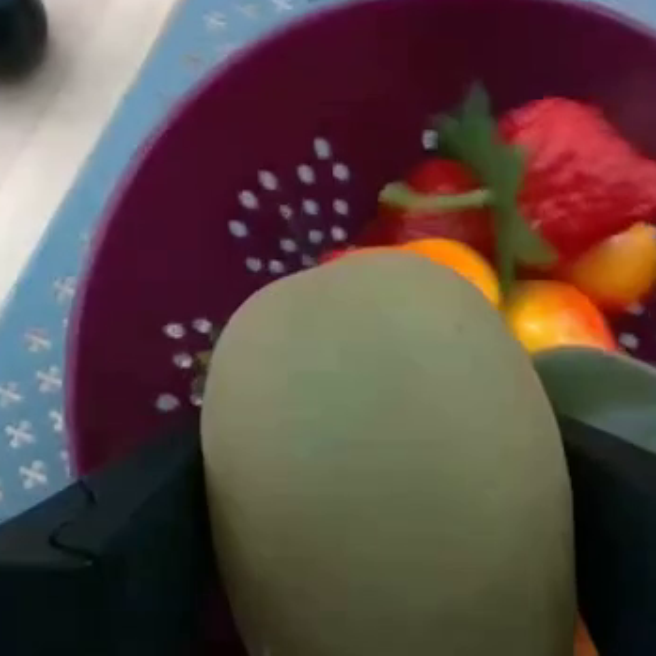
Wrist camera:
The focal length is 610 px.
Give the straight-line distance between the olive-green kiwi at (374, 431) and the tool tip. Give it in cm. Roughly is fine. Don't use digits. Three centimetres.
